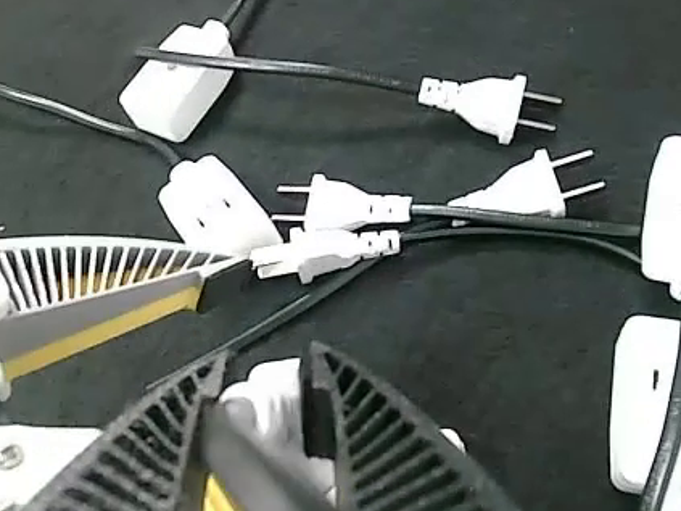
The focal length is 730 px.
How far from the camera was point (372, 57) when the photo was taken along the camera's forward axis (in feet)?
1.041

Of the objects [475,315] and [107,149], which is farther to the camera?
[107,149]

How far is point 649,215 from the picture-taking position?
24.2cm

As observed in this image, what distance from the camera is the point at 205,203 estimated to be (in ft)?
0.906

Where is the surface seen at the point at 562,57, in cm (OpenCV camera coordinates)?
(8.8, -7.9, 29.7)

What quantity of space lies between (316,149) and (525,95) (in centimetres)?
8.5

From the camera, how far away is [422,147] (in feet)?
0.966

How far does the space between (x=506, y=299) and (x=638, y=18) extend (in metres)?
0.129

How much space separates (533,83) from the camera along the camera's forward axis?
0.296 meters

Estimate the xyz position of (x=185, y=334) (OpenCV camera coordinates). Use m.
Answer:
(-0.059, 0.030, 0.277)

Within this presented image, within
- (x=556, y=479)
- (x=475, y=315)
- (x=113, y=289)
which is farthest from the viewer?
(x=475, y=315)

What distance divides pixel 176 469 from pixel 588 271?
0.640 ft

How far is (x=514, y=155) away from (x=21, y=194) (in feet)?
0.709

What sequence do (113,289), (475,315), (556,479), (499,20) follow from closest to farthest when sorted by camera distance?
(113,289)
(556,479)
(475,315)
(499,20)

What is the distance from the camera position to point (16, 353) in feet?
0.584

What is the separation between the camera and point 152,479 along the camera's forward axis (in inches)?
3.79

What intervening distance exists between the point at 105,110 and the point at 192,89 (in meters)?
0.053

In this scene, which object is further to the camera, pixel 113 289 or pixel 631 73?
pixel 631 73

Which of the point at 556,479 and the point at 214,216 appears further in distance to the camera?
the point at 214,216

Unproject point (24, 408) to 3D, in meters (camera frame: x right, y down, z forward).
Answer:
(-0.123, 0.060, 0.280)

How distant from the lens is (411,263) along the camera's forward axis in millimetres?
274

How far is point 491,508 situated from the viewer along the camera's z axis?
0.304 ft

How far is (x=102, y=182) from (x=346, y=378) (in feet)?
0.752
